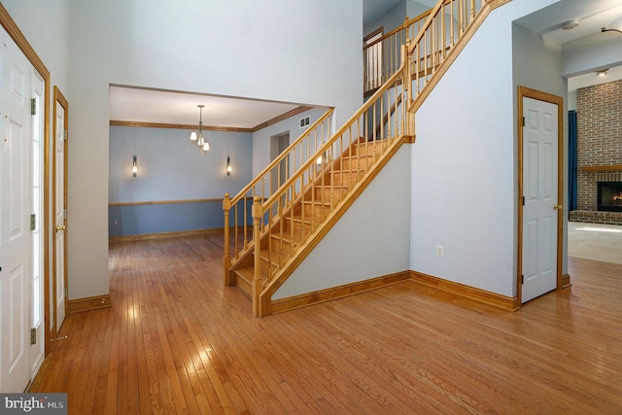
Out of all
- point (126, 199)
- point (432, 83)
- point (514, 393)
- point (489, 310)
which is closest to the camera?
point (514, 393)

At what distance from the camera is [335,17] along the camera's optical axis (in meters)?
4.93

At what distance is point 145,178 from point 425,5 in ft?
23.8

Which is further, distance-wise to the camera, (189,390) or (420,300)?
(420,300)

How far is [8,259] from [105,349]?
1.17 metres

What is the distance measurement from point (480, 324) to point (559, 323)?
27.9 inches

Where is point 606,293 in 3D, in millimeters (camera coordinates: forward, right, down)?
(3682, 3352, 969)

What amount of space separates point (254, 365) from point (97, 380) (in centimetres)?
101

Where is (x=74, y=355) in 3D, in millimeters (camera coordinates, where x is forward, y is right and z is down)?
(2465, -1794, 1120)

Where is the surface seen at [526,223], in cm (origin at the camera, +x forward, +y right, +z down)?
(341, 226, 16)

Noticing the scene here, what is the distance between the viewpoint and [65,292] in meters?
3.21

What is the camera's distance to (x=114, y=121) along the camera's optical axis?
7.30 meters

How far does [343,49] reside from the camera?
500 centimetres

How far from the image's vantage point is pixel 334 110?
4984mm

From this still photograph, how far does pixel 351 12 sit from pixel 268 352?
5000 millimetres

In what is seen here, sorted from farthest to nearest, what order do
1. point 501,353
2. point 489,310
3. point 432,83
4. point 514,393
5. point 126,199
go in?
point 126,199 → point 432,83 → point 489,310 → point 501,353 → point 514,393

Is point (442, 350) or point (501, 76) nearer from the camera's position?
point (442, 350)

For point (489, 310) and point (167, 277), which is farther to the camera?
point (167, 277)

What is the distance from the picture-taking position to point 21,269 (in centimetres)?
196

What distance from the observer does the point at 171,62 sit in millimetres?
3803

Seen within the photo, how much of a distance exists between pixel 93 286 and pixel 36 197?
4.92 ft

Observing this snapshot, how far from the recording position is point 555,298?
356cm

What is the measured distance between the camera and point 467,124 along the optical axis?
3.60 metres
